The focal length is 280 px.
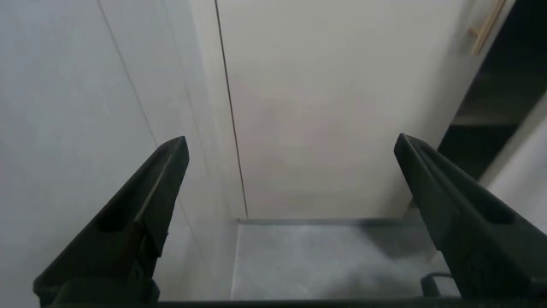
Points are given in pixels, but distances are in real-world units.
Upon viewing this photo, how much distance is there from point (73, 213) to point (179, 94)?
18.2 cm

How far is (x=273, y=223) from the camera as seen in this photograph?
32.37 inches

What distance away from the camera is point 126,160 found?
204mm

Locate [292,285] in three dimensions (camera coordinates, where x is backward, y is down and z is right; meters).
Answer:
(-0.713, 0.326, 0.048)

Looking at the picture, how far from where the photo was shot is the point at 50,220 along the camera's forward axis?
0.450 ft

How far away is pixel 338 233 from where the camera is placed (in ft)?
2.657

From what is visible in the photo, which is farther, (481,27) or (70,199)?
(481,27)

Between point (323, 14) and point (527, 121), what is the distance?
44.2 centimetres

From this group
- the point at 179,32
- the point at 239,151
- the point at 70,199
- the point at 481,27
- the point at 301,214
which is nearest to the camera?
the point at 70,199

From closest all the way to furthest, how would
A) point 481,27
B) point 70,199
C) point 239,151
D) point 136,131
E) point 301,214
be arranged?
point 70,199 → point 136,131 → point 481,27 → point 239,151 → point 301,214

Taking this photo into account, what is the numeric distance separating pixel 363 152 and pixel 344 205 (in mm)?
185

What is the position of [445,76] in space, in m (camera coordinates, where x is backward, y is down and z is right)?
(-0.436, -0.127, 0.270)

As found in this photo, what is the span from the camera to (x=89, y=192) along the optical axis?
0.541 feet

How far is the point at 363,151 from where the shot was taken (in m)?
0.553

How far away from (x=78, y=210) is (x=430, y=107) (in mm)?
511

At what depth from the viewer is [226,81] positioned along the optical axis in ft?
1.431

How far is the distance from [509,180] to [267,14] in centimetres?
64.5

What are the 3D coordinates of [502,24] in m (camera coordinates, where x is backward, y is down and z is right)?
(-0.382, -0.183, 0.315)

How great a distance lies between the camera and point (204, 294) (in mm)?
447

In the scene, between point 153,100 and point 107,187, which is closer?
point 107,187

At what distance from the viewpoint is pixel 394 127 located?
0.510 metres

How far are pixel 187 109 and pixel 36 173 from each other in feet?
0.699

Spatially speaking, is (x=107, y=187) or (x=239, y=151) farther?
(x=239, y=151)
